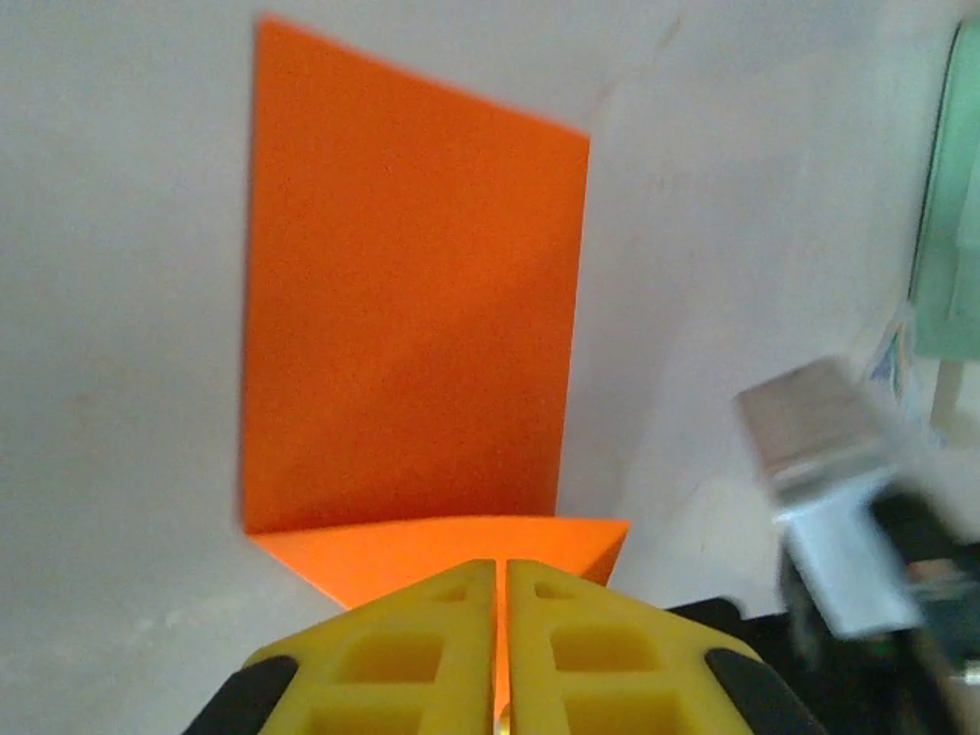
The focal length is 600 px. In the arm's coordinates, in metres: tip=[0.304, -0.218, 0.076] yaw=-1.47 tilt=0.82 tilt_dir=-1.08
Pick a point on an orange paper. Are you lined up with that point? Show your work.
Orange paper: pixel (414, 259)
Spot straight below the gripper: (315, 493)
Error right in the picture ≈ 0.028 m
Error up in the picture ≈ 0.051 m
Picture right, in the arm's axes = (cos(yaw), sin(yaw)) = (cos(-1.47), sin(-1.47)) = (0.101, -0.995)
Picture up, in the arm's axes = (-sin(yaw), cos(yaw)) = (0.995, 0.101)
Move = error right * picture right + error up * picture up = 0.028 * (0.101, -0.995) + 0.051 * (0.995, 0.101) = (0.054, -0.023) m
Target = tip + move = (0.304, -0.218) + (0.054, -0.023) = (0.358, -0.241) m
Distance to move = sqrt(0.054^2 + (-0.023)^2) = 0.059 m
Lined up (within 0.02 m)? 0.059 >= 0.02, so no
